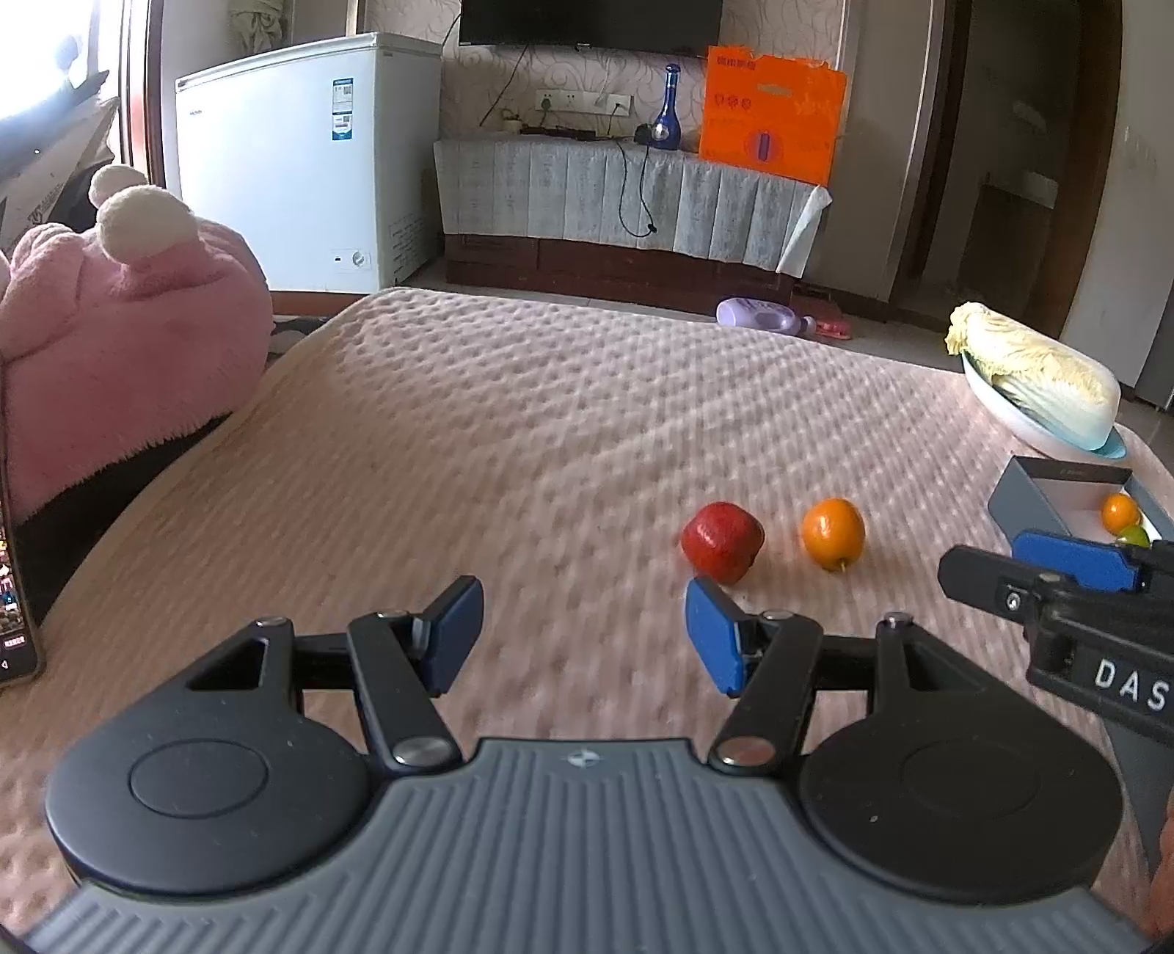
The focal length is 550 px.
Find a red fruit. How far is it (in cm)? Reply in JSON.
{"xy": [723, 541], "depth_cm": 22.4}
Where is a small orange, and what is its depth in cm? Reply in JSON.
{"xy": [833, 525], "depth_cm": 23.7}
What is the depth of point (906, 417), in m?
0.375
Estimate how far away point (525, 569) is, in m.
0.233
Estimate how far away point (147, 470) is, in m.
0.224
